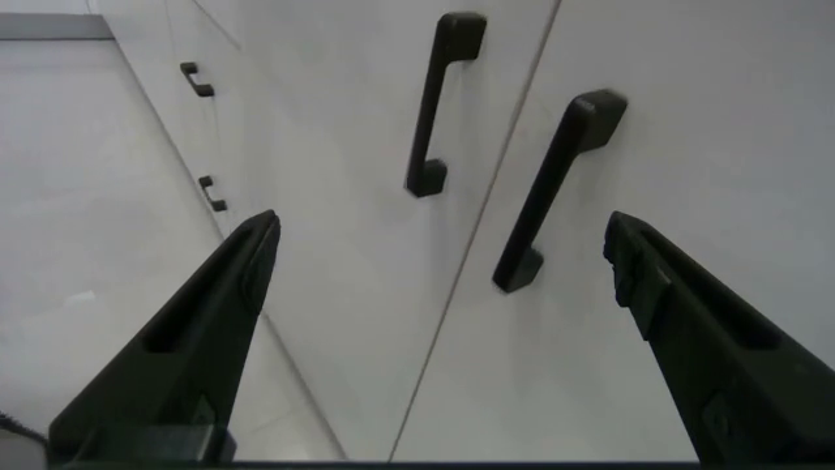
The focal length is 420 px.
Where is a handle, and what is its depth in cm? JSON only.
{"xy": [595, 110], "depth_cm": 13.4}
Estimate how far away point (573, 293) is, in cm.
18.1
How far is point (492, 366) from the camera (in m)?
0.243
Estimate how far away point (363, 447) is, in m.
0.486
